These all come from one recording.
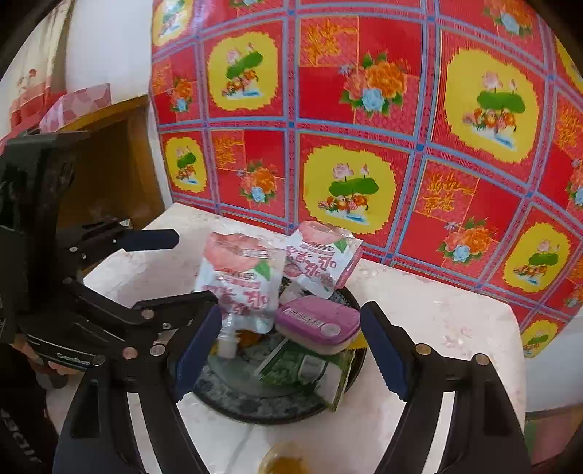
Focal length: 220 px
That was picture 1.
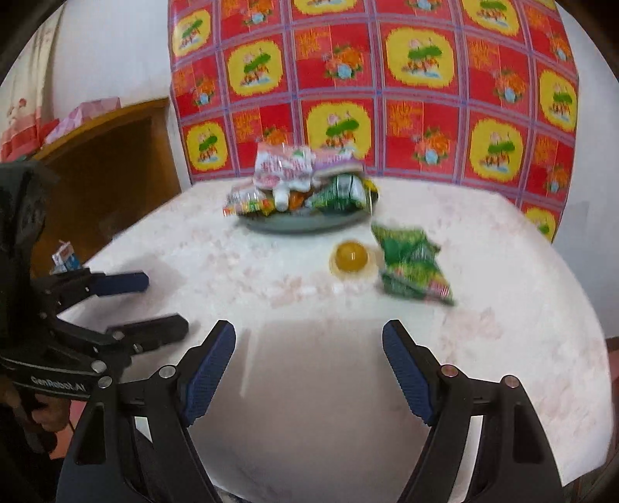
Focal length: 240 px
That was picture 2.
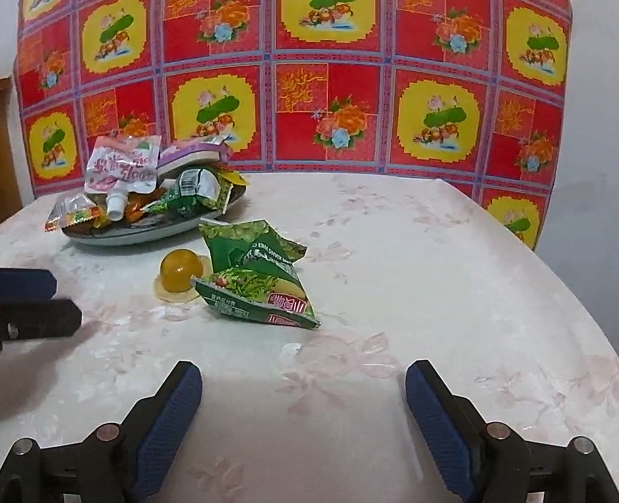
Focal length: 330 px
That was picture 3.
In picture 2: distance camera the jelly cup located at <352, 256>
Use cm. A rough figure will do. about 18cm
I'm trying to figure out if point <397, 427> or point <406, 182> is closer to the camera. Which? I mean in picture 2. point <397, 427>
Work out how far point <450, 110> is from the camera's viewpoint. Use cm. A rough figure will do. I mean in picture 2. about 29cm
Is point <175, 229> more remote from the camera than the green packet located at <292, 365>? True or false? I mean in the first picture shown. true
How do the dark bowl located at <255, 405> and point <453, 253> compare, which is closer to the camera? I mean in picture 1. the dark bowl located at <255, 405>
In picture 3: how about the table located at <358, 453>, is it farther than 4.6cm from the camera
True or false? true
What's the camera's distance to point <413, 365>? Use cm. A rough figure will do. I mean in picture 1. about 6cm
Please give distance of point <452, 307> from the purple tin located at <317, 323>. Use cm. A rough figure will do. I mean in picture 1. about 19cm
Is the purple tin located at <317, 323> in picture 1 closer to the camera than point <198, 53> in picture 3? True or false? true
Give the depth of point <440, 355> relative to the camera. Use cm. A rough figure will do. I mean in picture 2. about 12cm
